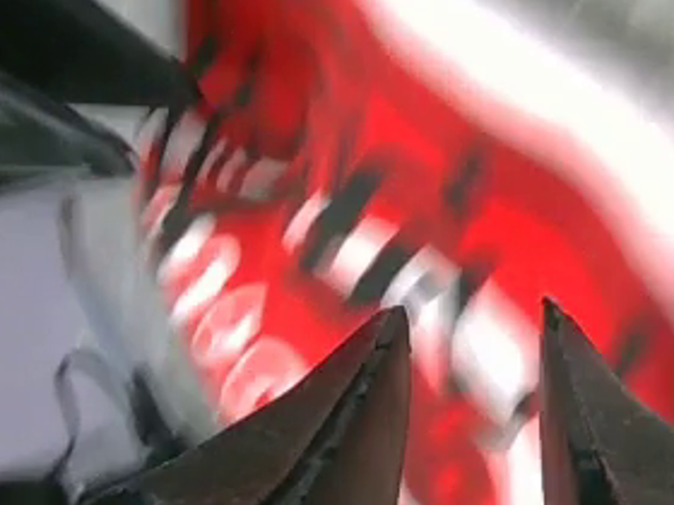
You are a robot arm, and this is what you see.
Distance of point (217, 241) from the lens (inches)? Point (217, 241) sits 12.6 in from the camera.
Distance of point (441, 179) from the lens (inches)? Point (441, 179) sits 8.4 in from the camera.
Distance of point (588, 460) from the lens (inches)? Point (588, 460) sits 3.4 in from the camera.
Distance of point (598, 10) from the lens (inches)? Point (598, 10) sits 6.9 in from the camera.
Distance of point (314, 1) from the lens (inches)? Point (314, 1) sits 9.5 in from the camera.
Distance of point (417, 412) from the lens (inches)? Point (417, 412) sits 9.5 in from the camera.
